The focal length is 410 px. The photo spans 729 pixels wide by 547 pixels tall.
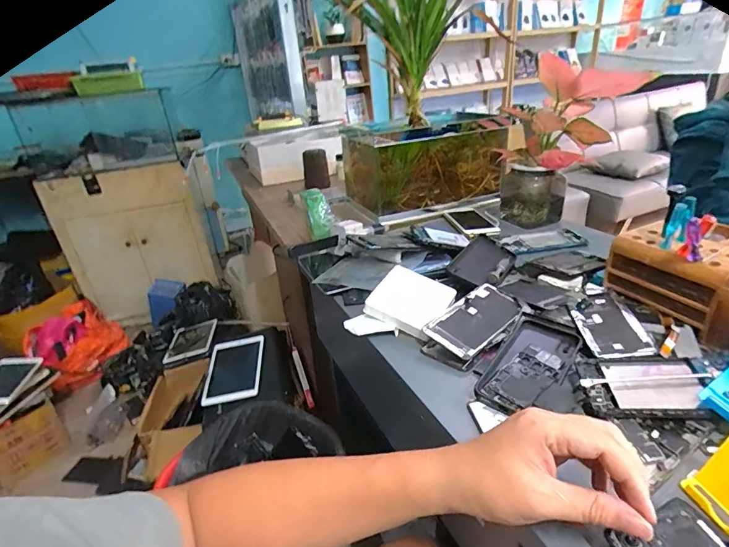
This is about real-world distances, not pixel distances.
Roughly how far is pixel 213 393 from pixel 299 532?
3.182ft

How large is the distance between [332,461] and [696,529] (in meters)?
0.279

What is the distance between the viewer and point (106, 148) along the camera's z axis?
83.14 inches

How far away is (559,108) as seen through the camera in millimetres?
810

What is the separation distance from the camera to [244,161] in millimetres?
1624

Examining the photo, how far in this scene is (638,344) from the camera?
1.554 ft

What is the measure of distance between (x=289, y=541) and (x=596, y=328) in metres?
0.415

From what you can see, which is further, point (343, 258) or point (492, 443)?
point (343, 258)

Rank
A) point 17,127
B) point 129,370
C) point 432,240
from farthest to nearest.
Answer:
point 17,127 → point 129,370 → point 432,240

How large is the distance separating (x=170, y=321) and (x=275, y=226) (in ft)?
3.339

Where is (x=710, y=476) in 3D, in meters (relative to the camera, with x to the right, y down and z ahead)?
(0.282, 0.165, 0.336)

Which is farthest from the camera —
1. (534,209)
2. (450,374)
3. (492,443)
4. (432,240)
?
(534,209)

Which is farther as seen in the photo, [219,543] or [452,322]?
[452,322]

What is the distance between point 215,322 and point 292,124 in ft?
2.775

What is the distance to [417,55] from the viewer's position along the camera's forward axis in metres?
0.900

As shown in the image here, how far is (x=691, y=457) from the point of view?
1.205 feet

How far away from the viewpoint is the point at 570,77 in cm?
75.5

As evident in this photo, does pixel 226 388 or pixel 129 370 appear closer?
pixel 226 388

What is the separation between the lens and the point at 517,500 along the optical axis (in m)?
0.301

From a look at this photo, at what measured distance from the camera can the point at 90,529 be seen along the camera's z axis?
0.286 metres

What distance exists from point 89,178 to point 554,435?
213.3cm

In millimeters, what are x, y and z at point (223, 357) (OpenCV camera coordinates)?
(-460, 276, 1350)

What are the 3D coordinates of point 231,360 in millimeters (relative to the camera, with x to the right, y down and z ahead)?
(-427, 280, 1329)
